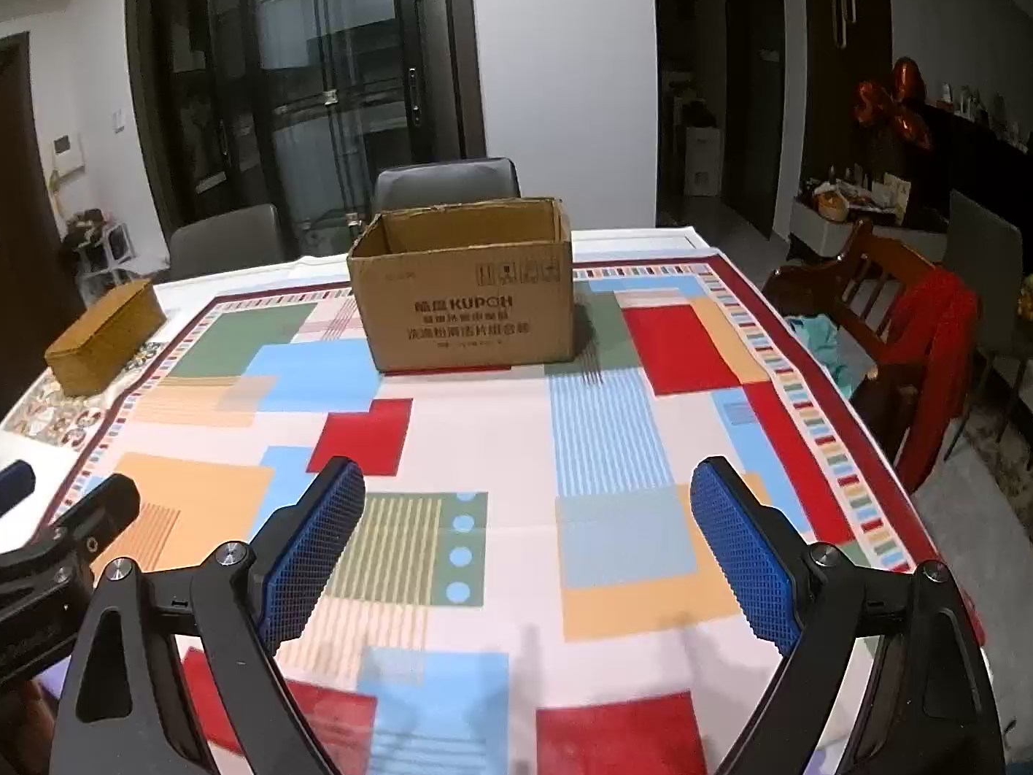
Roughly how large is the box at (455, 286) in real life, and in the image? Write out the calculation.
Physical size ≈ 22.8 cm
Edge pixels: (354, 295), (572, 277)
Apparent size = √((572 − 354)² + (295 − 277)²) = 219 px
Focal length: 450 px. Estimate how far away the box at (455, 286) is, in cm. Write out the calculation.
Distance = focal length × physical size / apparent size = 450 × 22.8 / 219 = 46.8 cm
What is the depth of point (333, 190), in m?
1.630
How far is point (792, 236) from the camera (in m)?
2.313
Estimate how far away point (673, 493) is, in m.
0.344
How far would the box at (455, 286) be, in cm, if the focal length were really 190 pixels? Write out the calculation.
Distance = focal length × physical size / apparent size = 190 × 22.8 / 219 = 19.8 cm
